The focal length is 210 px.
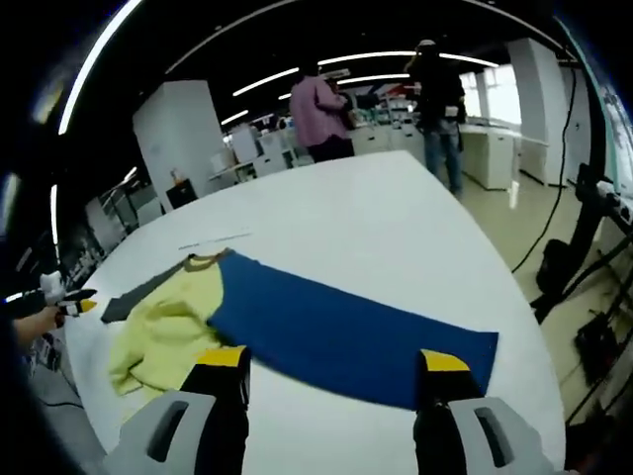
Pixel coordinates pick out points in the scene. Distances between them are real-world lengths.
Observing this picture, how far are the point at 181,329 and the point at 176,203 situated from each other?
2.884 meters

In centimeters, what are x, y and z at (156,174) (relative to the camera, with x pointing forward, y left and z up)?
(222.1, 259.9, 121.1)

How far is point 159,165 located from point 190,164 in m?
0.592

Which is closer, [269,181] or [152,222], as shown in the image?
[269,181]

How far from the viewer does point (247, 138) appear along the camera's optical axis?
208.0 centimetres

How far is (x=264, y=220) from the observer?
509mm

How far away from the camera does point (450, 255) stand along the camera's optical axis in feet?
0.847

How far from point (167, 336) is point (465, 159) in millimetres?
3283

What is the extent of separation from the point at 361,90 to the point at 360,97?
0.257 meters

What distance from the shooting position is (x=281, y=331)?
223mm

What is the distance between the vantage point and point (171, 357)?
8.38 inches

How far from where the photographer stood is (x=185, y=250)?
1.659 feet

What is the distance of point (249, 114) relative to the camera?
437.4 cm

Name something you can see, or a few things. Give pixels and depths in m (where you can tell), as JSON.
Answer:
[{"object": "stand", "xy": [585, 230]}, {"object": "blue panel", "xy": [346, 332], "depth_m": 0.206}]

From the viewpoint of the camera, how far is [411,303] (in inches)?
8.53

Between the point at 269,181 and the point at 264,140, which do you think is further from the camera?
the point at 264,140

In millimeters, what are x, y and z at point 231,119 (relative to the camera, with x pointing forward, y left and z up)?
(4205, 2496, 3512)

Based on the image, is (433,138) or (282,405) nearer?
(282,405)
